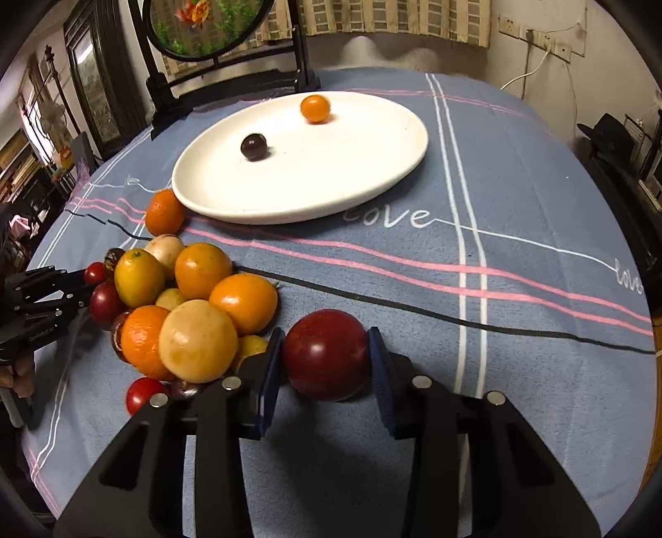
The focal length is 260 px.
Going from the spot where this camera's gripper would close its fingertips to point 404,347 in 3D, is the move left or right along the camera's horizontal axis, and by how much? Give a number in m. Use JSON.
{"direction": "right", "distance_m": 0.038}

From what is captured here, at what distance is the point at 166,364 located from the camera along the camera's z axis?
9.1 cm

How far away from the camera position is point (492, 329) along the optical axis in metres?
0.116

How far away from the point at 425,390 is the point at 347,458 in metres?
0.061

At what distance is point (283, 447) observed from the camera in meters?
0.103

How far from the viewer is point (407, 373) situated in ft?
0.271

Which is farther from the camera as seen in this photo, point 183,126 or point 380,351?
point 183,126

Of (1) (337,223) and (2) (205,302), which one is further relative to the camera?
(1) (337,223)

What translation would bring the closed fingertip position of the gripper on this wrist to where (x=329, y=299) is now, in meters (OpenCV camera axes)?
(0.000, -0.020, 0.012)

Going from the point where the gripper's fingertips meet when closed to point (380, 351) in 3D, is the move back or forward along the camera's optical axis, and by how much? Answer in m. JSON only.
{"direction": "back", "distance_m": 0.033}

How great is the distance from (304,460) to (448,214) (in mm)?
178

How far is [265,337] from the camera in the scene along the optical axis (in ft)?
0.446

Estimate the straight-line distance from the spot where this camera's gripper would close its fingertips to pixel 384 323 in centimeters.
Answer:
3.0

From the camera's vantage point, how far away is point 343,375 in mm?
97

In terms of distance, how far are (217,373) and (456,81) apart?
567 mm

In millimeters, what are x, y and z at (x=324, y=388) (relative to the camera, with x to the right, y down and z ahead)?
(-1, 49, 97)

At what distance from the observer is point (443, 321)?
125 mm

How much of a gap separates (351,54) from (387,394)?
3.678ft

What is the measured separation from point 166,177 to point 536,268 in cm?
39.5

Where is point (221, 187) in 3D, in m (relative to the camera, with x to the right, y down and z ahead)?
(-0.102, -0.080, 0.222)

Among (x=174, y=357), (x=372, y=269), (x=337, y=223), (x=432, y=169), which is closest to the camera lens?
(x=174, y=357)

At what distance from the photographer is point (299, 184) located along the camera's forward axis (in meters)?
0.209

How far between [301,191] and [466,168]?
152 mm

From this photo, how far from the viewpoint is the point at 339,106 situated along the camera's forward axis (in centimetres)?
27.8

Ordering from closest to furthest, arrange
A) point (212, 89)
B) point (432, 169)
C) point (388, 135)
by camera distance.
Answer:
point (432, 169) → point (388, 135) → point (212, 89)

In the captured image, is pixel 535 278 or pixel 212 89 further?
pixel 212 89

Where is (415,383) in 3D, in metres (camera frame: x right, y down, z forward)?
(0.029, 0.038, 0.075)
